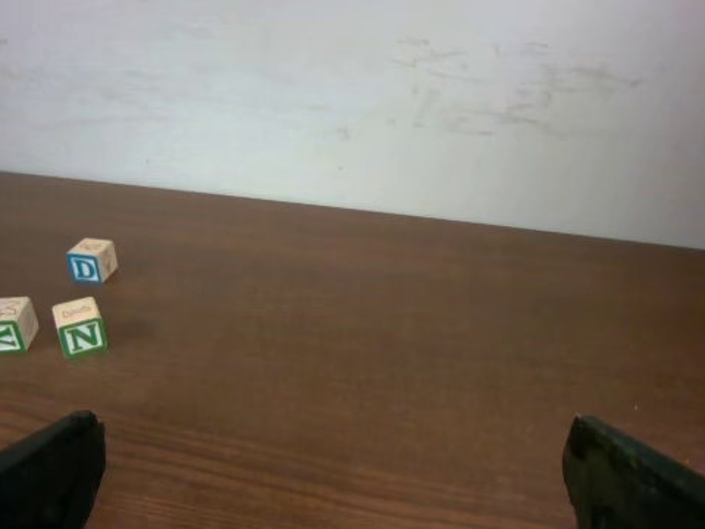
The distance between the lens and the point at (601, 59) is 52.3 cm.
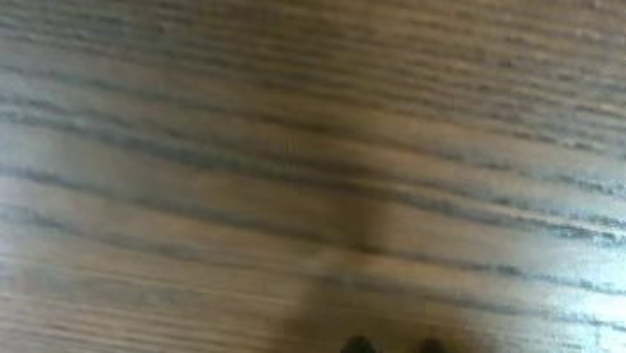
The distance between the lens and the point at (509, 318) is 11.2 cm.
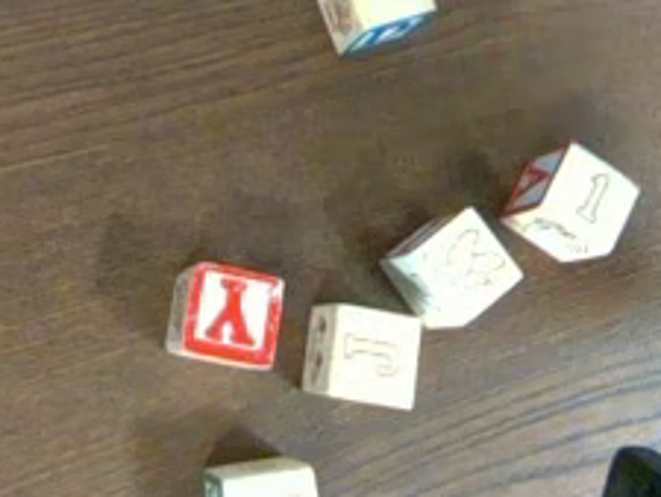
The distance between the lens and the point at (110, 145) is 33.9 cm.
